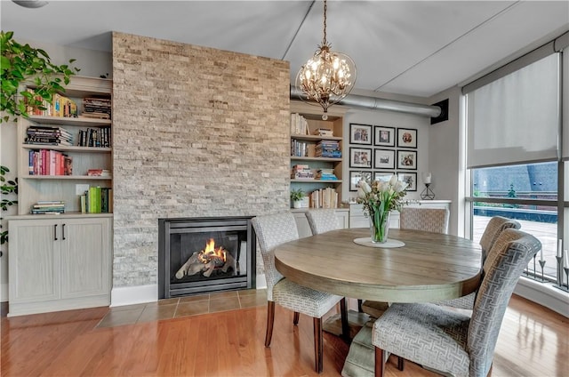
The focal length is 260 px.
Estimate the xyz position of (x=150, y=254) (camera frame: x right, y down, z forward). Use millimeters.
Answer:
(-1455, 720, 2826)

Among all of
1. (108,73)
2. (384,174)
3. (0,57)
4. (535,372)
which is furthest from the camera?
(384,174)

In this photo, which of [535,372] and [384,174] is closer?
[535,372]

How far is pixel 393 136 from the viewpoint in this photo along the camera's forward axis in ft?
14.6

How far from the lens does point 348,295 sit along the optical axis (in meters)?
1.21

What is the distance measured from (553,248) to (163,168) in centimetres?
442

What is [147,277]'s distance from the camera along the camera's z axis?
9.23ft

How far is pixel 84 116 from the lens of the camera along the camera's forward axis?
285 cm

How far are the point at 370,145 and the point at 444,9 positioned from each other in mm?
2172

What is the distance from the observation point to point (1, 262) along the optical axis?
2701 mm

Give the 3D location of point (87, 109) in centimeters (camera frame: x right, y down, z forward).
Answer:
(-216, -86, 285)

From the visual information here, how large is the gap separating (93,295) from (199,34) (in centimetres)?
295

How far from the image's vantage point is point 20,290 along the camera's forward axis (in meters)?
2.49

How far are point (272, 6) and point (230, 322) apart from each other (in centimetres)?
284

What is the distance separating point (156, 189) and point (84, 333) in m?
1.40

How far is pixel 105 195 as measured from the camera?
2.88 meters

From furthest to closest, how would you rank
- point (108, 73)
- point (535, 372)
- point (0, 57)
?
point (108, 73), point (0, 57), point (535, 372)

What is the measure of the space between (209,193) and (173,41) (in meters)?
1.73

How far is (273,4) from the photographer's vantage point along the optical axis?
2.25 metres

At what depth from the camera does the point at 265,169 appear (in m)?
3.25

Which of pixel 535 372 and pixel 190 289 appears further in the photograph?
pixel 190 289

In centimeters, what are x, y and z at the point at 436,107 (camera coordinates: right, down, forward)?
(251, -134, 430)

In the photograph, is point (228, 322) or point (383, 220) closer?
point (383, 220)
